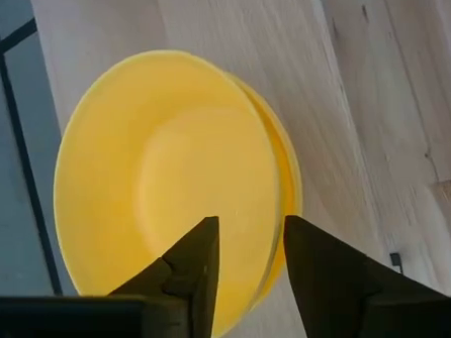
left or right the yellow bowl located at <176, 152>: left
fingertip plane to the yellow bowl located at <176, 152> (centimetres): 7.0
